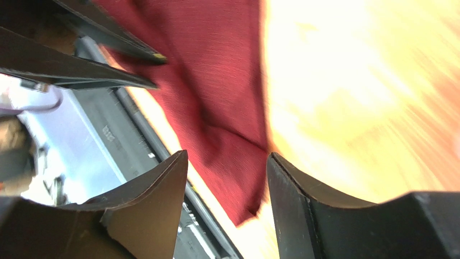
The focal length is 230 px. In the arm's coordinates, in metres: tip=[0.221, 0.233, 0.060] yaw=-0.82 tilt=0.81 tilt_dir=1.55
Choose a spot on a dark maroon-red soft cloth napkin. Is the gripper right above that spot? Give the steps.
Dark maroon-red soft cloth napkin: pixel (202, 31)
Going straight down, the gripper lands at: (262, 133)
Gap right in the picture ~ -0.060 m
Gap up in the picture ~ 0.078 m
Picture right, in the arm's axes = (cos(yaw), sin(yaw)) = (cos(-0.82), sin(-0.82)) = (0.682, -0.731)
Picture up, in the arm's axes = (-sin(yaw), cos(yaw)) = (0.731, 0.682)
Move = gap right * picture right + gap up * picture up = -0.060 * (0.682, -0.731) + 0.078 * (0.731, 0.682) = (0.016, 0.097) m
Goal = tip + move = (0.221, 0.233) + (0.016, 0.097) = (0.237, 0.330) m
Distance to move = sqrt(0.016**2 + 0.097**2) = 0.098 m
Lined up (within 0.02 m)? 0.098 >= 0.02, so no
